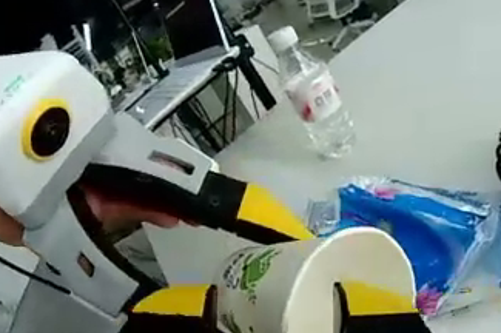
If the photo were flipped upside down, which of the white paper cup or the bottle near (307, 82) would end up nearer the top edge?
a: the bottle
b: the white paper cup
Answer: b
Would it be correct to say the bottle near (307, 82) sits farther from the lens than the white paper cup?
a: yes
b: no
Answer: a
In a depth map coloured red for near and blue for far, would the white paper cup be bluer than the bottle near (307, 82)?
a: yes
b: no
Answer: b
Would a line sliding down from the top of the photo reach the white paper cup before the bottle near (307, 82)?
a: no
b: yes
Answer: a
